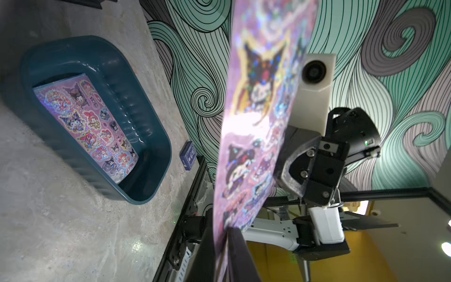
If the dark teal storage box at (x=54, y=61) must end up exactly halfway across the photo, which way does it travel, right or left?
right

For the longest reach from an image edge to the dark teal storage box at (x=54, y=61), should the arm enter from the left or right edge?
right

